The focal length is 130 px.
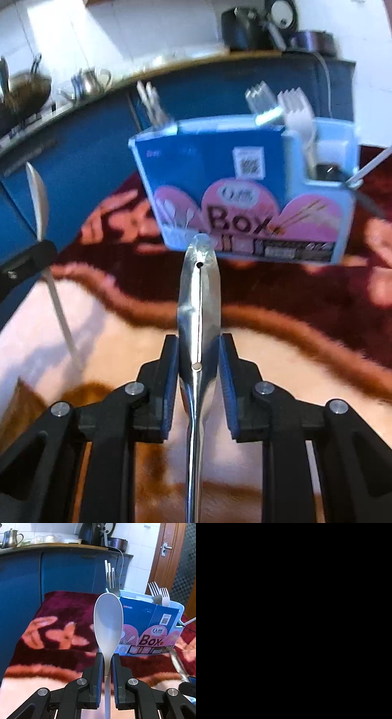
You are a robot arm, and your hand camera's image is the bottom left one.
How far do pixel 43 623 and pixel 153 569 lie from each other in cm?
141.8

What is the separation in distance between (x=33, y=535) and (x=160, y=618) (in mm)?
1106

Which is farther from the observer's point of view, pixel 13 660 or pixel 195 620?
pixel 195 620

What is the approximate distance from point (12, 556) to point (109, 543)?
115.2 centimetres

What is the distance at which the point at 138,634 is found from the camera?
0.742 feet

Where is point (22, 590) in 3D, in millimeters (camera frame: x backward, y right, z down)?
(-467, -323, -129)

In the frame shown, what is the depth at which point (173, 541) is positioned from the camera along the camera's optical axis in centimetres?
103.8

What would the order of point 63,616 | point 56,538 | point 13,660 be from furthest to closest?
point 56,538 > point 63,616 > point 13,660

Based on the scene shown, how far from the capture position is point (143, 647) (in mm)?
245

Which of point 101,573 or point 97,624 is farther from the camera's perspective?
point 101,573

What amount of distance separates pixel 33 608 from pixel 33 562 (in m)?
0.216

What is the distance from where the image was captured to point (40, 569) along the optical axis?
1.653 feet

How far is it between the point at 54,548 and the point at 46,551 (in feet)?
0.127

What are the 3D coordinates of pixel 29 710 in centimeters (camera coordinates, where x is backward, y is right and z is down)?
(-5.0, -4.0, 4.9)

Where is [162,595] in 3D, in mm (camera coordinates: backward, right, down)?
(-264, 147, -60)

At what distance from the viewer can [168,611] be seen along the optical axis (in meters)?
0.207

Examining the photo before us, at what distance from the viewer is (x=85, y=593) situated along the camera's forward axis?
1.698ft

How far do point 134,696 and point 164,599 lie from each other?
0.840 ft

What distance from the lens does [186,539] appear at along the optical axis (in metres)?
0.948

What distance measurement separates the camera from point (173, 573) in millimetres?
1208

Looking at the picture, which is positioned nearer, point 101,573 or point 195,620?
point 101,573

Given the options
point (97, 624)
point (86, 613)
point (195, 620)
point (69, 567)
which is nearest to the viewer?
point (97, 624)

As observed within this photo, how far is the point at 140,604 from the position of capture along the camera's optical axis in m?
0.202
